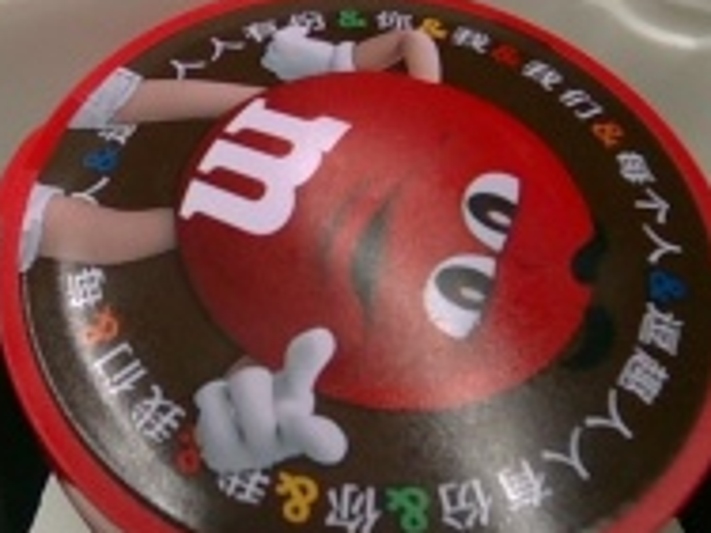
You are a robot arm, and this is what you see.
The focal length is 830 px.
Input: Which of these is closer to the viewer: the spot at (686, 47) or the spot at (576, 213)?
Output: the spot at (576, 213)
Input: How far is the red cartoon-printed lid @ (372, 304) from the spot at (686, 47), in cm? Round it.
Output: 8 cm
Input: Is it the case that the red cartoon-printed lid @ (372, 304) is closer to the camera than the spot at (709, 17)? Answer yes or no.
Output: yes
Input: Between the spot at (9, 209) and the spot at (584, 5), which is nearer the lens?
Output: the spot at (9, 209)
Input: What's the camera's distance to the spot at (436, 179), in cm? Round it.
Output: 6 cm
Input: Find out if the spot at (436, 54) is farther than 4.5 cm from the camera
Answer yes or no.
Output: yes
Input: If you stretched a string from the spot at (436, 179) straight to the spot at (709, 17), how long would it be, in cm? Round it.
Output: 7 cm
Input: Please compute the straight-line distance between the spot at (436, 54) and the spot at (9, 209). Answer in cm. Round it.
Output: 4 cm
